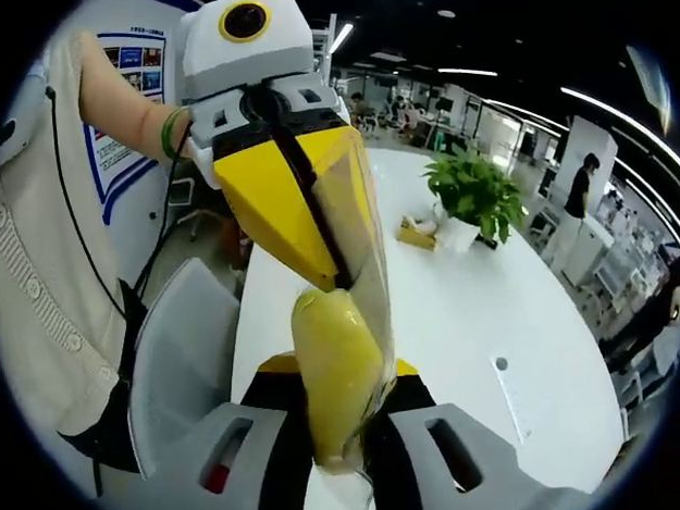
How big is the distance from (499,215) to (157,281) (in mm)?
2185

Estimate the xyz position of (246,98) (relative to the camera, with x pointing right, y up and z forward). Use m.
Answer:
(-0.051, 0.085, 0.096)

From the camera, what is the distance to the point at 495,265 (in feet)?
2.304

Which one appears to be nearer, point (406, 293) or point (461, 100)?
point (406, 293)

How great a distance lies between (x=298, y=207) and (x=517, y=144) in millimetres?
6424

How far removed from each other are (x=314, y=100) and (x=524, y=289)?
2.873 ft

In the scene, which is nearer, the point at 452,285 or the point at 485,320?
the point at 485,320

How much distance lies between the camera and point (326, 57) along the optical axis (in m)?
1.518

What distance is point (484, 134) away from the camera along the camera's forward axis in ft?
14.633

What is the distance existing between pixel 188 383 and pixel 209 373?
5.7cm

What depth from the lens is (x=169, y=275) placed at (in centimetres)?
148.6

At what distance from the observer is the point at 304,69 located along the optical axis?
103 mm

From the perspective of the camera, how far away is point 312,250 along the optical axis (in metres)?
0.055

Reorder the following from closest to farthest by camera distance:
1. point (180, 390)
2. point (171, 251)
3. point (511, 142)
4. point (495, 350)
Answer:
point (180, 390) < point (495, 350) < point (171, 251) < point (511, 142)

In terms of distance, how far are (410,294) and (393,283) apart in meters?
0.056

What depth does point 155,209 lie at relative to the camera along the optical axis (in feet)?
4.966

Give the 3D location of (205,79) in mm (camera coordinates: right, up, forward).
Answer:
(-76, 98, 83)

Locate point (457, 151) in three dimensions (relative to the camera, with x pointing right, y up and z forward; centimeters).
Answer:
(41.1, 35.9, 66.8)

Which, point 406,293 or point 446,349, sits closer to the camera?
point 446,349

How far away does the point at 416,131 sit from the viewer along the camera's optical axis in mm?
4958

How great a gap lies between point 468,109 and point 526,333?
619.7 centimetres

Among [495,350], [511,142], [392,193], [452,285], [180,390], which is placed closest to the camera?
[180,390]

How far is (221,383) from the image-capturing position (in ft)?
1.240
